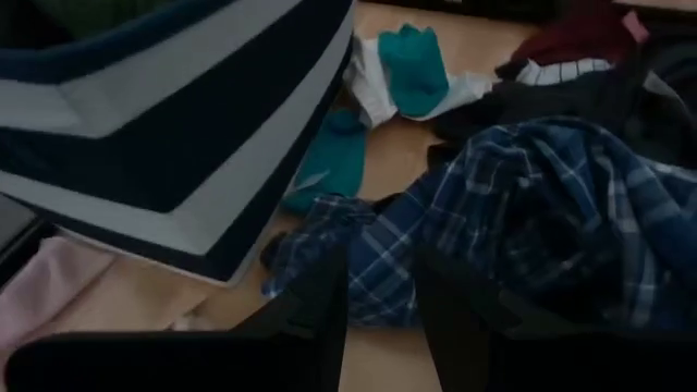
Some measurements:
is the gripper right of the plaid garment at 550,208

no

Robot self-check: advance 20 centimetres in gripper direction; still short of the plaid garment at 550,208?

no

